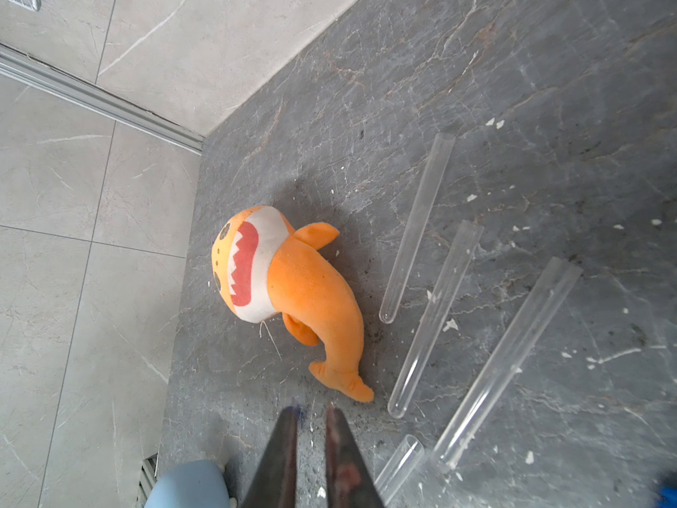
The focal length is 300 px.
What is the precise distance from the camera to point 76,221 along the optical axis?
0.556m

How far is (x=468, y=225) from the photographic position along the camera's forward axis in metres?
0.226

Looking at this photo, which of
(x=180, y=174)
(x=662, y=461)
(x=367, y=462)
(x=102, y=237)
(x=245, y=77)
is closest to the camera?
(x=662, y=461)

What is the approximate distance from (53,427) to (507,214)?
793 millimetres

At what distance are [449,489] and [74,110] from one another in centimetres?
83.3

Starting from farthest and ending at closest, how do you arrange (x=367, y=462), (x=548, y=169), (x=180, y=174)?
(x=180, y=174) > (x=367, y=462) > (x=548, y=169)

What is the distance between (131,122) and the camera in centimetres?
62.6

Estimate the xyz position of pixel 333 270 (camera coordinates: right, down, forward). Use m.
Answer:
(-0.007, 0.014, 0.273)

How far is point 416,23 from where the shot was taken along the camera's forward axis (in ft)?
0.947

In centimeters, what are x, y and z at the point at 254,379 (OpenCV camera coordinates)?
(-11.4, 15.6, 38.8)

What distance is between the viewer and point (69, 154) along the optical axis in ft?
1.820

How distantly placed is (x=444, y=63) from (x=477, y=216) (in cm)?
13.3

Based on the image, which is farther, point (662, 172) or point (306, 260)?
point (306, 260)

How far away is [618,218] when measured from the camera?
174mm

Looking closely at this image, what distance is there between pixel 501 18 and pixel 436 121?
0.253 ft

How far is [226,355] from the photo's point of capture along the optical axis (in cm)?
45.0

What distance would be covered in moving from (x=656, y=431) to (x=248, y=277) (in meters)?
0.276

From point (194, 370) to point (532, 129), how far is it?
1.907 ft

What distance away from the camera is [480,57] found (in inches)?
9.44

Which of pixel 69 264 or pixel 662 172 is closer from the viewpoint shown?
pixel 662 172

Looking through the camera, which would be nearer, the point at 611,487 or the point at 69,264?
the point at 611,487

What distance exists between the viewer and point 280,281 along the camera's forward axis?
26.6 cm

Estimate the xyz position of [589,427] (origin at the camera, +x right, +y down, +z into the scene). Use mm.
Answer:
(132, 85, 169)
